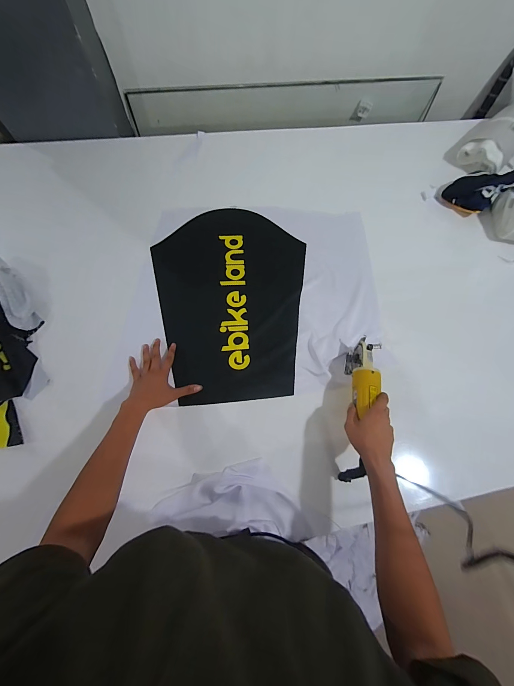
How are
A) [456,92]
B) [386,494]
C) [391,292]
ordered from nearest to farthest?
[386,494] → [391,292] → [456,92]

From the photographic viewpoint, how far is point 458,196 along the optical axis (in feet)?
2.858

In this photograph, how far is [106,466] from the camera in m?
0.487

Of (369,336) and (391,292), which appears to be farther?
(391,292)

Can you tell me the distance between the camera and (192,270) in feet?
2.542

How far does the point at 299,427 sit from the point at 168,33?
4.334 ft

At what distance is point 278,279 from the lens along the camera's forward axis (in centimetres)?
77.9

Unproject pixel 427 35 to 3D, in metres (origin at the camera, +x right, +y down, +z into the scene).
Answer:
(0.646, -1.162, 1.008)

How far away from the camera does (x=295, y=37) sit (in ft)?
3.343

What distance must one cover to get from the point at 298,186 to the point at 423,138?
1.803 feet

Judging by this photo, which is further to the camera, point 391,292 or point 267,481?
point 391,292

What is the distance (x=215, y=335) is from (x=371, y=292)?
1.464 ft

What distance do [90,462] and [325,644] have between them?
1.352 feet

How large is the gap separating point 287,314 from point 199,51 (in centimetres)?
105.5

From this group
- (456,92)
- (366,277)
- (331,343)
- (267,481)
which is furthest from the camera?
(456,92)

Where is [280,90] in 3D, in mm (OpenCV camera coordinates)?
(99, -1027, 1113)

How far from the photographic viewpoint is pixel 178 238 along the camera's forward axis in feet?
2.653

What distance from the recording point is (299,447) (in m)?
0.639

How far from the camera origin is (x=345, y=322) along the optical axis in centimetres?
73.9

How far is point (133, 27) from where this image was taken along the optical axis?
2.858ft

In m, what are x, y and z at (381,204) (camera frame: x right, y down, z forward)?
(0.446, -0.492, 0.971)

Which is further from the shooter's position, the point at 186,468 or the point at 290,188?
the point at 290,188

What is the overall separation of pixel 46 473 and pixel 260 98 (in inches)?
57.02
